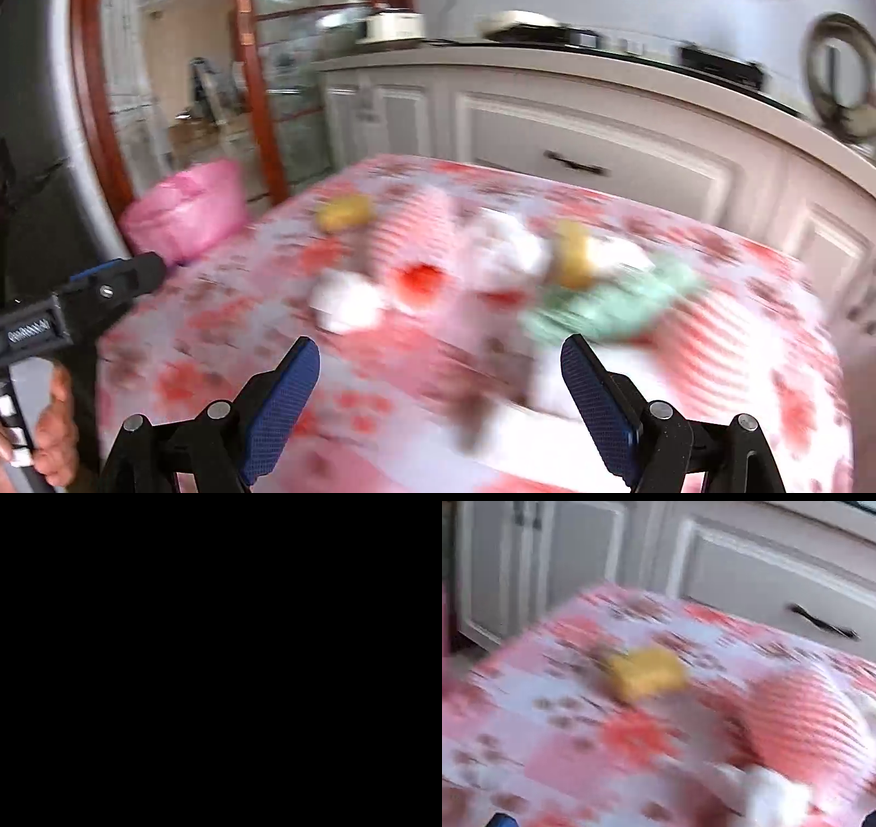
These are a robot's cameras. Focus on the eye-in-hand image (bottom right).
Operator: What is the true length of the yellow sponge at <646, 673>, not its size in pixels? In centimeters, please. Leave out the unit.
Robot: 7.0
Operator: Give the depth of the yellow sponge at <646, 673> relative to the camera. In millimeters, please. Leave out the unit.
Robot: 355
